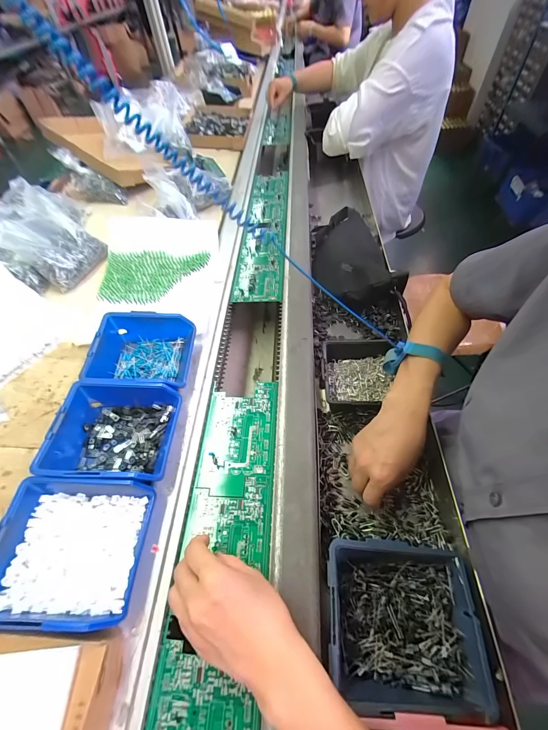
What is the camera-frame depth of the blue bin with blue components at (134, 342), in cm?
43.6
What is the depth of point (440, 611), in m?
0.26
